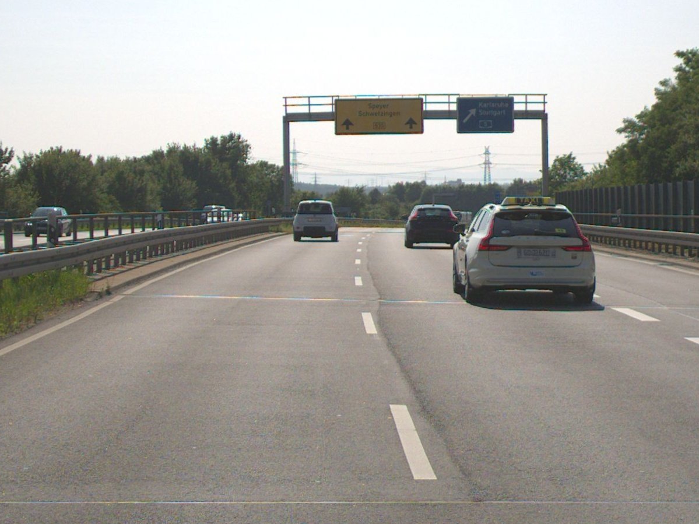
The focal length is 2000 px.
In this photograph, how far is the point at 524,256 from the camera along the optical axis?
90.1ft

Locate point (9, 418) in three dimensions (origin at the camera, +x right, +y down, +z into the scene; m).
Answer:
(-2.31, 1.05, 13.65)

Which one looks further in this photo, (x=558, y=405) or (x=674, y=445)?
(x=558, y=405)

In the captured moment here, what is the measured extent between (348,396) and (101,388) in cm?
202

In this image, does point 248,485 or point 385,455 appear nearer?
point 248,485

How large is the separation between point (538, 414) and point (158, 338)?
7.83 metres

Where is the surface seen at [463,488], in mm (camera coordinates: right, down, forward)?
(605, 1189, 10577)

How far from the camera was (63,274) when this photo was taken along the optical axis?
29.0 metres

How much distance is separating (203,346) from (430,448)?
8.34 metres

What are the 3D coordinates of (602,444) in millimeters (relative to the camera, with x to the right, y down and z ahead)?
(1604, 1150, 12650)

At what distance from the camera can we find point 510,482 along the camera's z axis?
10850 mm

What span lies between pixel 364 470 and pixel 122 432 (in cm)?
248

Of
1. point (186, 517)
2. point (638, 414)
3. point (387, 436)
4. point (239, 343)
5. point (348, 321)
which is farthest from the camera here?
point (348, 321)

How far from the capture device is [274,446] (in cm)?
1238

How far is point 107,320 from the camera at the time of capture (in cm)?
2474

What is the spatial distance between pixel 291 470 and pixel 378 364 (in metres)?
7.21

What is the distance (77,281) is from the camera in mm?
28734

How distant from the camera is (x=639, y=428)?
13.5 m

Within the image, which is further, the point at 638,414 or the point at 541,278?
the point at 541,278

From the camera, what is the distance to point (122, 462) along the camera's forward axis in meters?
11.5

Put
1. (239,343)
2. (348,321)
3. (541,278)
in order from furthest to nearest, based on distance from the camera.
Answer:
(541,278) > (348,321) > (239,343)

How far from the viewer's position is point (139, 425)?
13.5m

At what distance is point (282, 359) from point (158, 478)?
822cm
